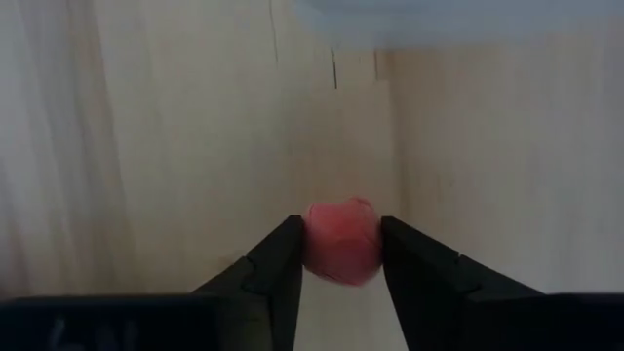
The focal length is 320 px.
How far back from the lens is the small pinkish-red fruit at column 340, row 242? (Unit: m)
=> Estimated at 0.091 meters.
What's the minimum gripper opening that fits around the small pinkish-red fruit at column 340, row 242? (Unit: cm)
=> 2.2 centimeters wide.
